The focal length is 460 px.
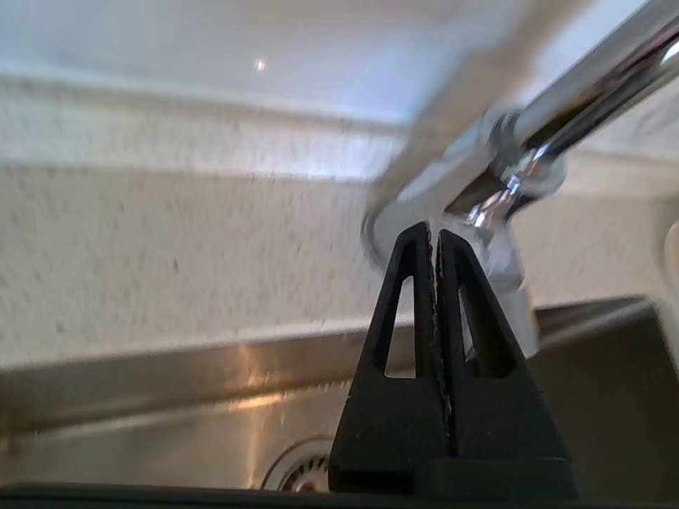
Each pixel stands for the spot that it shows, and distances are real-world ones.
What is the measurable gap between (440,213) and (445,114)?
0.064m

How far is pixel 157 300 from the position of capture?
222 millimetres

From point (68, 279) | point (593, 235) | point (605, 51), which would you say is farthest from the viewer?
point (593, 235)

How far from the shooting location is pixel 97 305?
212mm

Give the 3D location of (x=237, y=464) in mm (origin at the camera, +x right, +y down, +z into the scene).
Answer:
(-87, 182, 405)

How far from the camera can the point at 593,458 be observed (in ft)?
1.446

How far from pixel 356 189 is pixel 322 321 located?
0.088 m

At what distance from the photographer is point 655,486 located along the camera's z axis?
1.265 ft

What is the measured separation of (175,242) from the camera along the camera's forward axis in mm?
236

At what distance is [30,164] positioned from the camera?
0.225 m

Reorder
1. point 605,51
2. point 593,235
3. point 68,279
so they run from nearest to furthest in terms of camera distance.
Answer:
1. point 605,51
2. point 68,279
3. point 593,235

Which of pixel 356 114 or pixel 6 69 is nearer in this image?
pixel 6 69

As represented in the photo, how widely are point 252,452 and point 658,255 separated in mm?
409

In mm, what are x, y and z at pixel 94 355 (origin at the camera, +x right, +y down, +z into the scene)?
(-103, 43, 204)

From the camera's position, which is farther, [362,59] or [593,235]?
[593,235]

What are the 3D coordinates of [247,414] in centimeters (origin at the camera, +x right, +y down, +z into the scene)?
(-8.1, 14.4, 42.0)

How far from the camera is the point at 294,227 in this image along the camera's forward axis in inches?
10.40

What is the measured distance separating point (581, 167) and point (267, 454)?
1.190ft

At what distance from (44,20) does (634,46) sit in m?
0.209

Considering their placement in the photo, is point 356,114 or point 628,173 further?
point 628,173

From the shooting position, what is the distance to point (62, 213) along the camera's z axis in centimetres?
22.2

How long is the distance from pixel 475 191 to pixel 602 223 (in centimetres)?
23.2

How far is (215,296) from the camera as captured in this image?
232 millimetres
